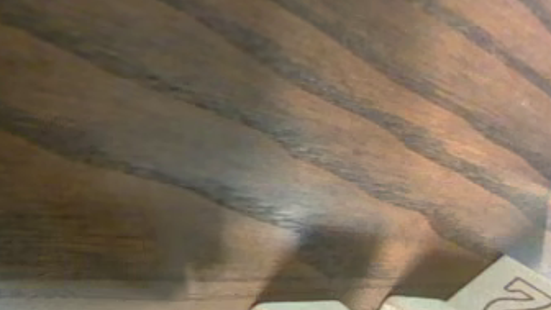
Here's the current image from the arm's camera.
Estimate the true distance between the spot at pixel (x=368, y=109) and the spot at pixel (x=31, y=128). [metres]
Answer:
0.067 metres
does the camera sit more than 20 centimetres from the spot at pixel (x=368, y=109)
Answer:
No
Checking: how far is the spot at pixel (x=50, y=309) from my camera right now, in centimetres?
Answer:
8.7 centimetres
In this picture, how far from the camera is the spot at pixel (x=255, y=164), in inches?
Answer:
4.0 inches
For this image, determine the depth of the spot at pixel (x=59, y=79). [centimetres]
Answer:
7.2 centimetres
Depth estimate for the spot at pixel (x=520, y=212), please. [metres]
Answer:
0.173 metres
